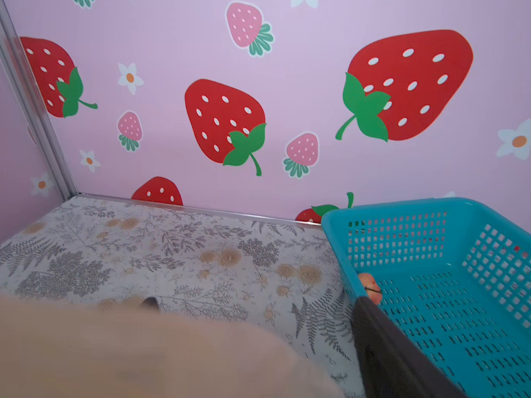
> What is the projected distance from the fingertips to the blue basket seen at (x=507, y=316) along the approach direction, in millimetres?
The gripper's remaining advance to be level with the blue basket seen at (x=507, y=316) is 155 mm.
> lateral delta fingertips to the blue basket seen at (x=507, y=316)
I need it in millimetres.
The lateral offset of the blue basket seen at (x=507, y=316) from the gripper fingertips is 340 mm right.
